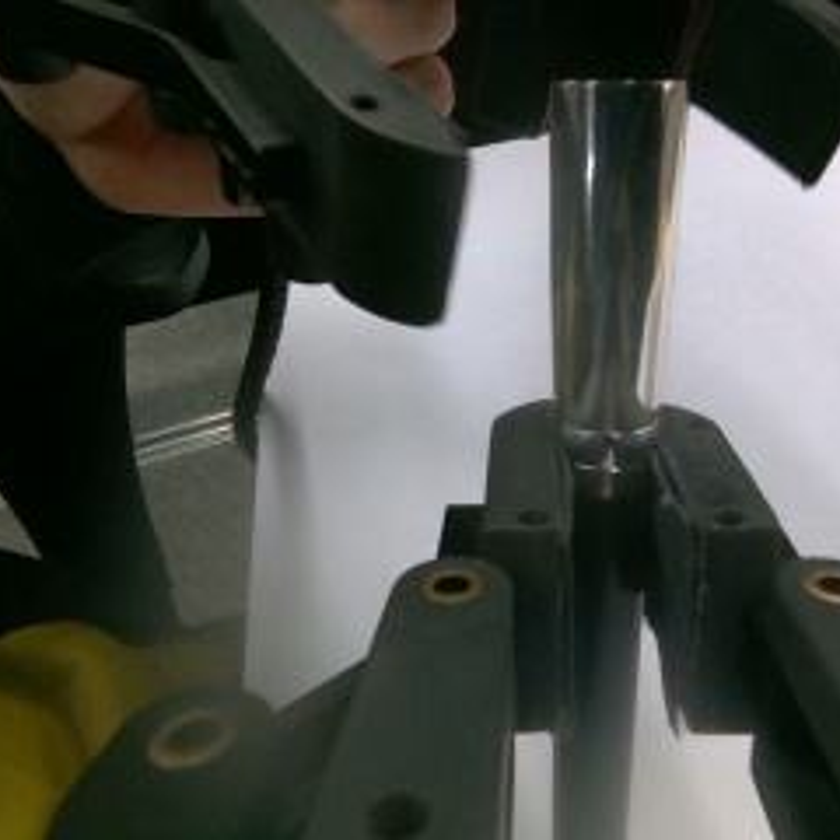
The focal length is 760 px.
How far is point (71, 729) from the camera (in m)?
0.292
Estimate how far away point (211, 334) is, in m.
1.621
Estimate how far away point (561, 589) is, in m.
0.076
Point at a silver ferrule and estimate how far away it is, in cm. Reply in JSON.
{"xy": [617, 120], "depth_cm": 7.5}
